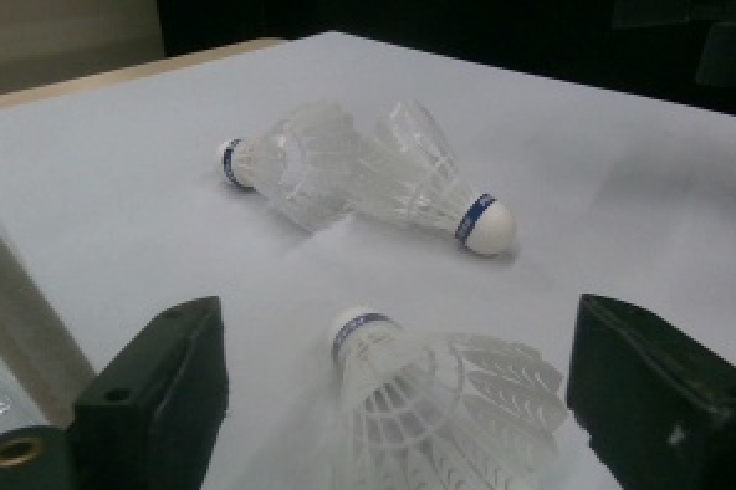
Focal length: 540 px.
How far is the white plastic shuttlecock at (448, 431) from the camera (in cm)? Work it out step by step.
True span ≈ 6.4 cm
Endpoints: (345, 435), (556, 427)
Span in the image = √((556 − 345)² + (435 − 427)²) = 211 px
Depth = focal length × true span / span in the image = 540 × 6.4 / 211 = 16.4 cm
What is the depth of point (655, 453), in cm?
7.5
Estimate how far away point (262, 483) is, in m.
0.161
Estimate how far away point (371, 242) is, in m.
0.270
